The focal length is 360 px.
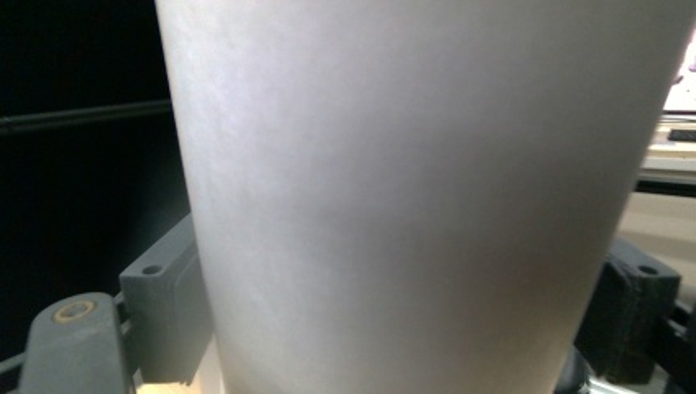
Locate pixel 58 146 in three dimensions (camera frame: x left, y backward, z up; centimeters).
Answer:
(83.4, -102.1, 14.3)

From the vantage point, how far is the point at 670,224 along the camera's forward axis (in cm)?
127.4

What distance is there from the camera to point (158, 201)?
4.143 feet

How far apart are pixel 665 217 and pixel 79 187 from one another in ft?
6.465

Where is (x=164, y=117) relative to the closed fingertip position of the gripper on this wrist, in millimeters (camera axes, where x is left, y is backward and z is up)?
(650, -1137, 285)

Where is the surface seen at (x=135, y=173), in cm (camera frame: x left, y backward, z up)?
(71.2, -119.3, 7.8)

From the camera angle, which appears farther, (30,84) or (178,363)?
(30,84)

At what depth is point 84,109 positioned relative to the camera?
3.488 feet

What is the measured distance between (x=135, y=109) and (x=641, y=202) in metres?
1.814

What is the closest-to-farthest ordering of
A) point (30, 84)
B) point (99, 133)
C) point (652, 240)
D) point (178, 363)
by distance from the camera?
point (178, 363), point (30, 84), point (99, 133), point (652, 240)

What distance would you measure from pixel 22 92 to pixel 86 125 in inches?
6.31

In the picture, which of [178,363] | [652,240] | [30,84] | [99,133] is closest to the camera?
[178,363]

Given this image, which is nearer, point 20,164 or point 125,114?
point 20,164

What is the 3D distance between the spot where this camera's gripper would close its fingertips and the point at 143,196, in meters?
1.317

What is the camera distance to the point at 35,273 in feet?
3.298

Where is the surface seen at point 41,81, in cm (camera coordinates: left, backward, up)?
(83.7, -97.1, 31.6)

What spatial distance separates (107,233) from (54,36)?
0.586 metres

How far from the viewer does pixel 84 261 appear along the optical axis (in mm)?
1098

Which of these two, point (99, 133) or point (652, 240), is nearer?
point (99, 133)

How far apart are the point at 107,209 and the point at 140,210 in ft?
0.331

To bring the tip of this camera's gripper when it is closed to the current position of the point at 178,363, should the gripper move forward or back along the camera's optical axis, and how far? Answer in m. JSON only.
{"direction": "back", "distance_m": 0.043}

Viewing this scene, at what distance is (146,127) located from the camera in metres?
1.206

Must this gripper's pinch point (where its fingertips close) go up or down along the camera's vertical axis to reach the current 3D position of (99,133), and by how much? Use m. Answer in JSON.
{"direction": "up", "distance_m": 0.201}

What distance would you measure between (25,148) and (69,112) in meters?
0.150

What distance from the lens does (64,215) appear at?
1047mm

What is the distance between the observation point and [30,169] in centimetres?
97.7

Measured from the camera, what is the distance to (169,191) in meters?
1.290
